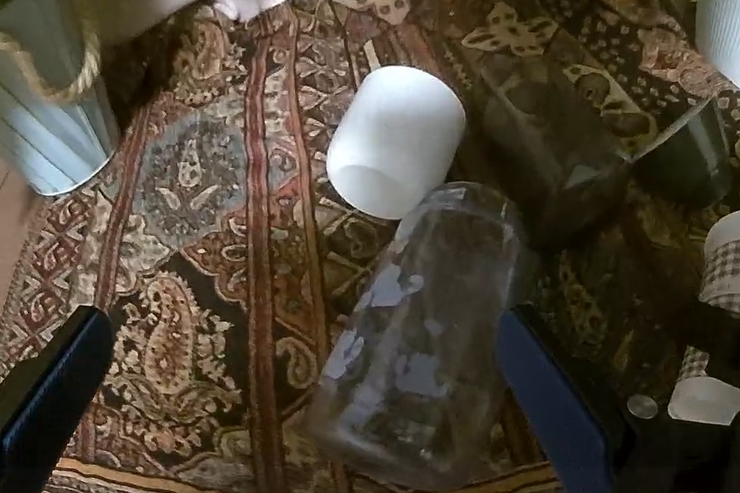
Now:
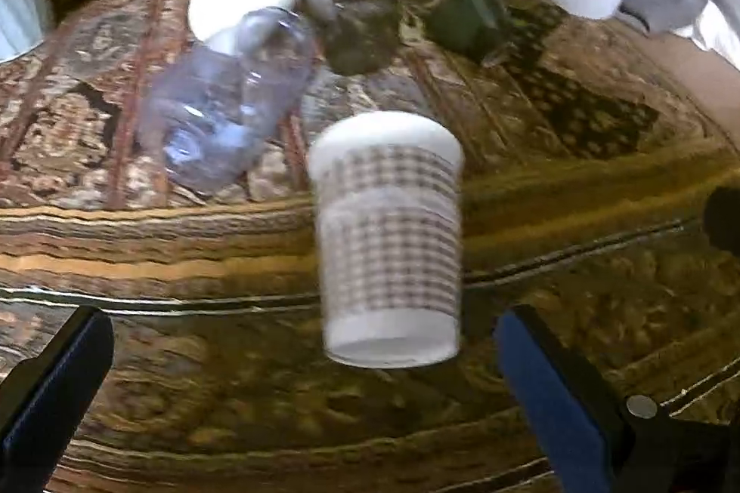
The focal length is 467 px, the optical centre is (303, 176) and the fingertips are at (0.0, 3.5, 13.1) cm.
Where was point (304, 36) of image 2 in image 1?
[513, 228]
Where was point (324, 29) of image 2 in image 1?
[535, 205]
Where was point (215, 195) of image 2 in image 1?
[416, 485]
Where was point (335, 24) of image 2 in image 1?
[552, 199]
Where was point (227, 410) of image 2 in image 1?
out of view
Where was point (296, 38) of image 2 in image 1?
[504, 235]
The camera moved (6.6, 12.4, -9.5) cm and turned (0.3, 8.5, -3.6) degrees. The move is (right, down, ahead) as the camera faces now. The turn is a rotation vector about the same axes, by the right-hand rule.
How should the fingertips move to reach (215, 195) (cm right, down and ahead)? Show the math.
Match in image 1: (416, 485)
Lens distortion: too large to triangulate
Depth by eye ~ 26.7 cm
Right of the camera = (x - centre x) * depth / focal length = (215 - 303) * 26.7 / 467 = -5.0 cm
Down from the camera = (y - centre y) * depth / focal length = (195 - 176) * 26.7 / 467 = 1.1 cm
Offset = (right, down, depth) - fingertips = (-5.0, 1.1, 26.7) - (0.0, 3.5, 13.1) = (-5.0, -2.4, 13.6) cm
Between the fingers? no
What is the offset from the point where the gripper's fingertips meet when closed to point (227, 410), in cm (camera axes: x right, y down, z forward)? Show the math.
Match in image 1: out of view, so can't triangulate
Depth by eye ~ 18.2 cm
Right of the camera ~ -3.3 cm
Down from the camera ~ 10.1 cm
Offset = (right, down, depth) - fingertips = (-3.3, 10.1, 18.2) - (0.0, 3.5, 13.1) = (-3.3, 6.6, 5.1) cm
Between the fingers? no
